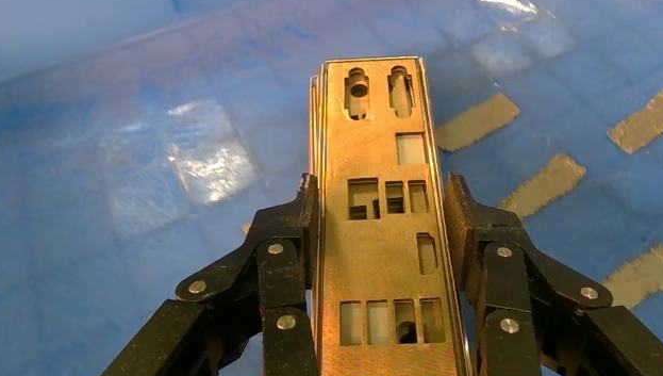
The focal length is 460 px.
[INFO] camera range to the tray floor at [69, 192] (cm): 22
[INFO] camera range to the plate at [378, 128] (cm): 18
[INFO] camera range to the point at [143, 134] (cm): 23
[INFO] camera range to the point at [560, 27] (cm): 26
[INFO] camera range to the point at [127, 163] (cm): 22
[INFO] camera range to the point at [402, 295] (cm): 14
